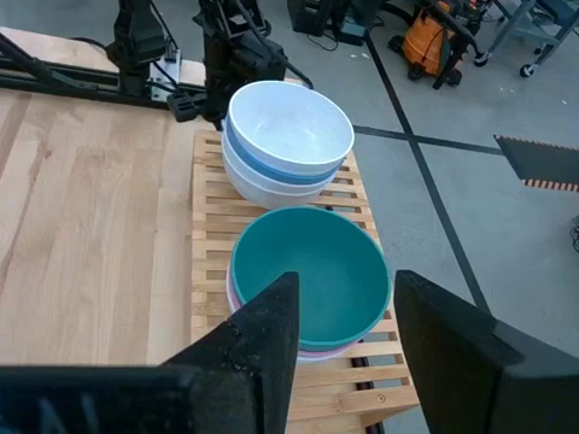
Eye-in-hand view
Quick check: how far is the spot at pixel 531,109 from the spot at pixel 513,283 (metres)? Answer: 1.98 m
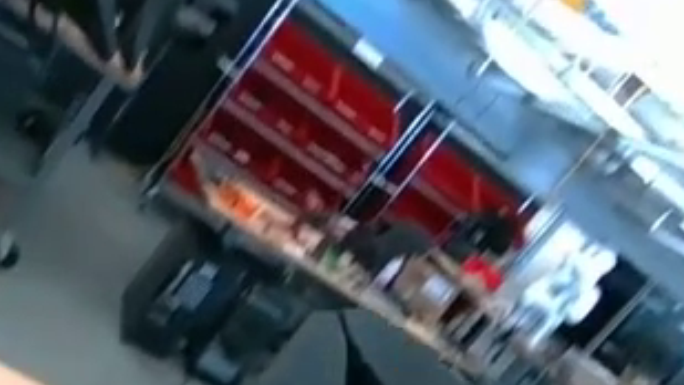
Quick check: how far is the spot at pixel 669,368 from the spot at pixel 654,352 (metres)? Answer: 0.21 m
